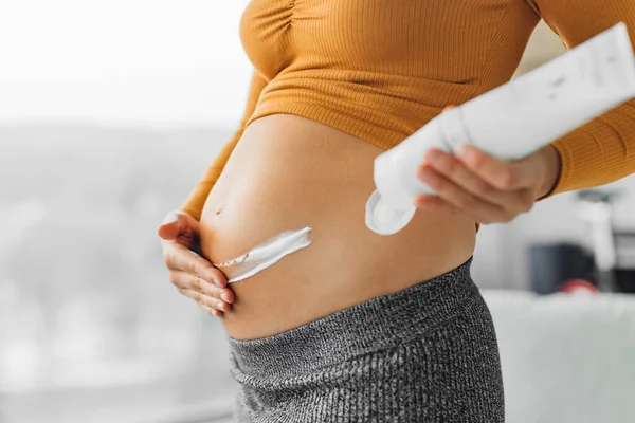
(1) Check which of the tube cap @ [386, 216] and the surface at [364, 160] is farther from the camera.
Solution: Between the tube cap @ [386, 216] and the surface at [364, 160], the more distant from the lens is the surface at [364, 160].
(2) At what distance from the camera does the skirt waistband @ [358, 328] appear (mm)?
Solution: Measured from the camera, the skirt waistband @ [358, 328] is 954 millimetres away.
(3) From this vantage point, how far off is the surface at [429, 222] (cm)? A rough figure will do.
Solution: From where the picture was taken, the surface at [429, 222] is about 97 centimetres away.
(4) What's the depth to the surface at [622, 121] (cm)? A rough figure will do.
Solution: Along the camera's viewing axis, the surface at [622, 121] is 92 centimetres out.
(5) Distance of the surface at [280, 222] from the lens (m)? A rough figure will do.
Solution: The surface at [280, 222] is at a depth of 1.02 metres.
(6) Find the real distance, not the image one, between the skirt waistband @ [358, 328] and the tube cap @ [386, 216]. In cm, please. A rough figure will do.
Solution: distance from the skirt waistband @ [358, 328] to the tube cap @ [386, 216] is roughly 15 centimetres
